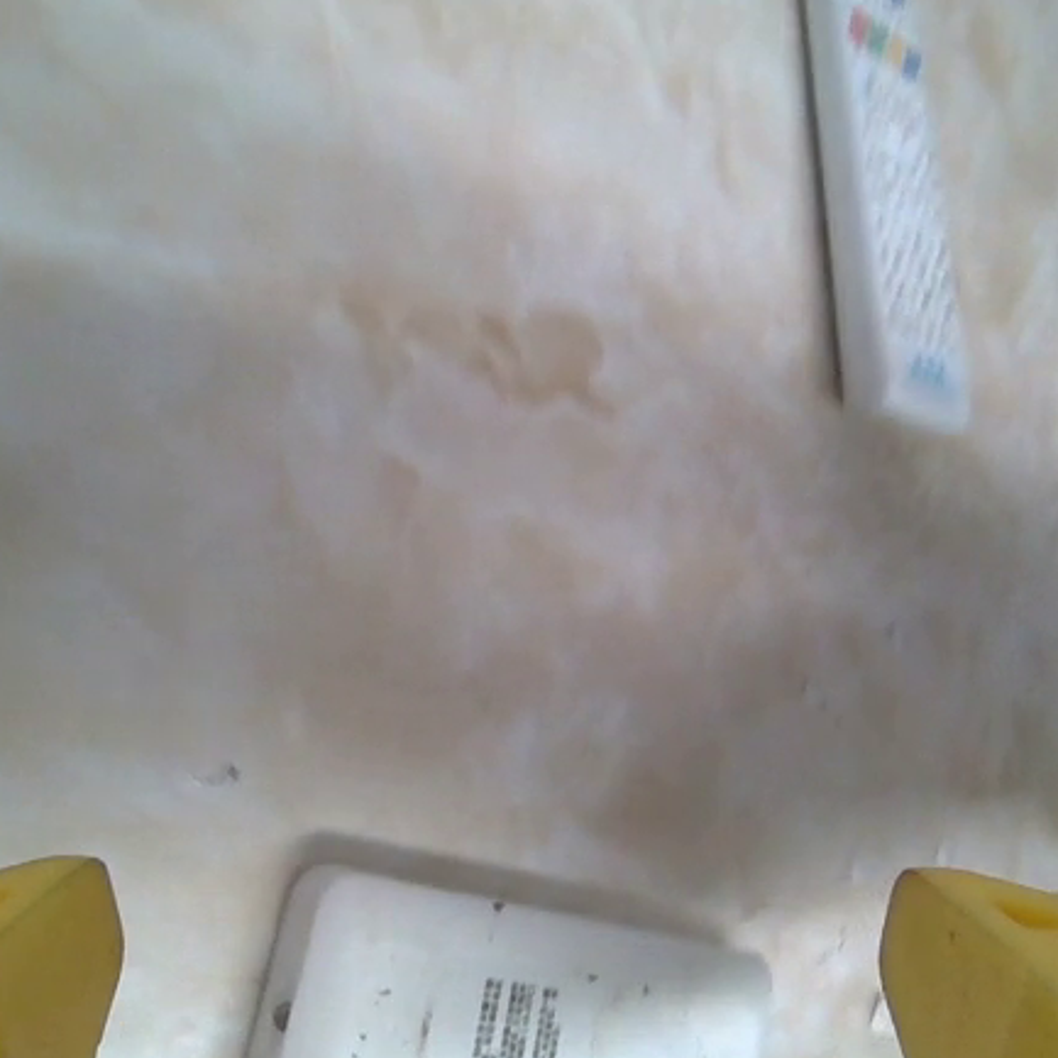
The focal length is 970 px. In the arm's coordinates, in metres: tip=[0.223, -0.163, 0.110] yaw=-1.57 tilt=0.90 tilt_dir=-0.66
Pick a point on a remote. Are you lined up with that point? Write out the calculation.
Remote: at (883, 186)
Going straight down, the gripper lands at: (162, 844)
Error right in the picture ≈ 0.208 m
Error up in the picture ≈ 0.200 m
Picture right, in the arm's axes = (cos(yaw), sin(yaw)) = (cos(-1.57), sin(-1.57)) = (0.001, -1.000)
Picture up, in the arm's axes = (-sin(yaw), cos(yaw)) = (1.000, 0.001)
Move = error right * picture right + error up * picture up = 0.208 * (0.001, -1.000) + 0.200 * (1.000, 0.001) = (0.200, -0.208) m
Goal = tip + move = (0.223, -0.163) + (0.200, -0.208) = (0.423, -0.371) m
Length of the move = sqrt(0.200^2 + (-0.208)^2) = 0.289 m
Lined up (within 0.02 m)? 0.289 >= 0.02, so no
